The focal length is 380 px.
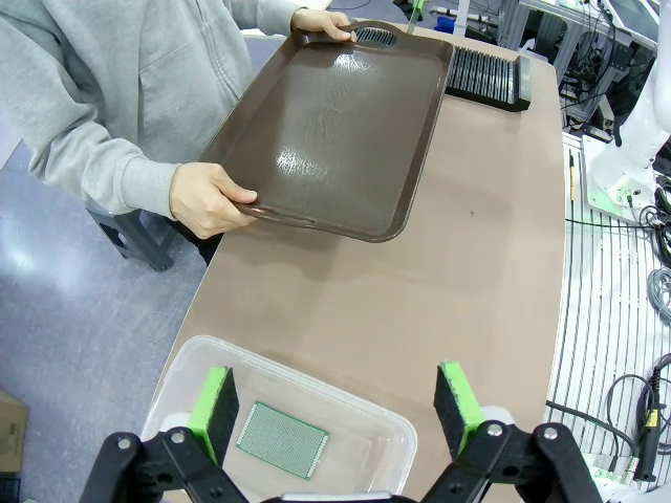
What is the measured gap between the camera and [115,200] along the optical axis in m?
0.436

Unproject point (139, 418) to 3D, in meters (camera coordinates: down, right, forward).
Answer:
(0.640, -0.778, 1.263)

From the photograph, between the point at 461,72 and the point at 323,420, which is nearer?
the point at 323,420

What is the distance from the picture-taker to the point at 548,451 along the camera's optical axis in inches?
3.16

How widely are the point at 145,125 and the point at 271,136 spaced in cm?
21.3

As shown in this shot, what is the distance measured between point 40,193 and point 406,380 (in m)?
2.369

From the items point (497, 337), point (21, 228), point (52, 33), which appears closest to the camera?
point (52, 33)

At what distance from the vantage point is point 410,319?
1.865 feet

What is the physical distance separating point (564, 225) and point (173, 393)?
0.714 meters

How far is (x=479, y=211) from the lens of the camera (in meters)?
0.640

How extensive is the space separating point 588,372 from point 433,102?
2.001ft

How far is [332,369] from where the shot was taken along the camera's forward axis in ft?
1.783

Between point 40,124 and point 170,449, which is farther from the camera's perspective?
point 40,124

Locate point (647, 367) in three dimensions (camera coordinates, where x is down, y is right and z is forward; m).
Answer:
(0.249, 0.701, 0.619)

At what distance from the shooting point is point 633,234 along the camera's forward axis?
75.2 centimetres

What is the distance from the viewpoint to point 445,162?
2.255 feet

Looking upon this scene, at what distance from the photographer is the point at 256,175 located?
50.3 centimetres

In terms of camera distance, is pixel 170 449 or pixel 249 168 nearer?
pixel 170 449

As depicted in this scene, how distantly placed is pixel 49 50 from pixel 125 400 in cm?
136.3

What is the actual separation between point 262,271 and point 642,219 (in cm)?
93.0

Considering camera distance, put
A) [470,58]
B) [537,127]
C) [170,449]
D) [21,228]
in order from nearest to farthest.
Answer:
[170,449]
[537,127]
[470,58]
[21,228]

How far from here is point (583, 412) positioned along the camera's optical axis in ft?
1.844

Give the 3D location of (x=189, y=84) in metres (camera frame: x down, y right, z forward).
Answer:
(-0.280, -0.239, 0.539)
